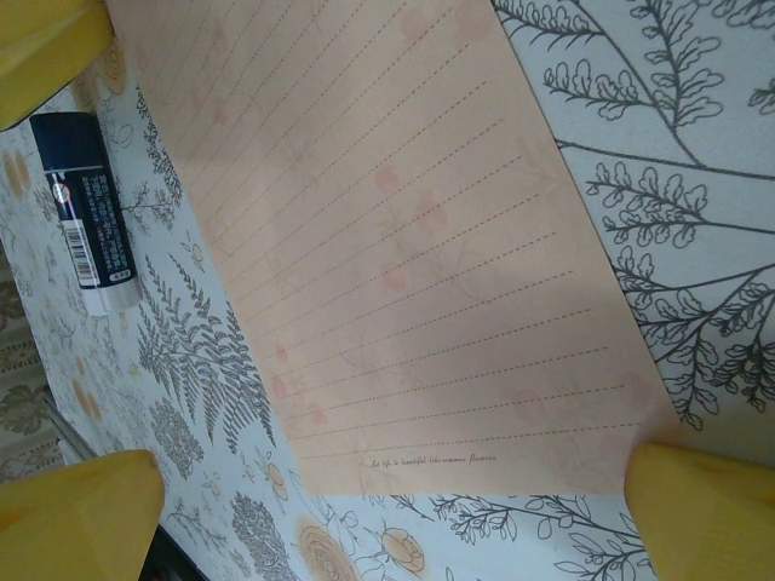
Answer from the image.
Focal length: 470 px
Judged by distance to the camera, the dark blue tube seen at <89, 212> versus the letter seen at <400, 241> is farther.
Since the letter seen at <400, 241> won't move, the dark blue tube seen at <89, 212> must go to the right in the image to meet it.
